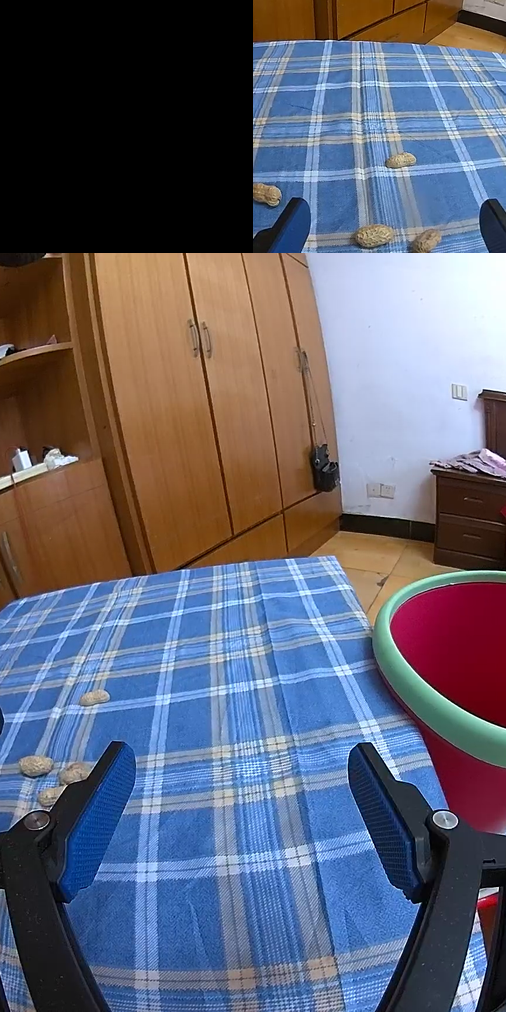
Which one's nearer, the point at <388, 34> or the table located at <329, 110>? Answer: the table located at <329, 110>
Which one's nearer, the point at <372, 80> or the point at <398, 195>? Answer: the point at <398, 195>
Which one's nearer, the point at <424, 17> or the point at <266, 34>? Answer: the point at <266, 34>
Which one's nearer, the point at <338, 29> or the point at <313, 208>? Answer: the point at <313, 208>
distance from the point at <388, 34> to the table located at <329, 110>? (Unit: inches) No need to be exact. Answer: 40 in
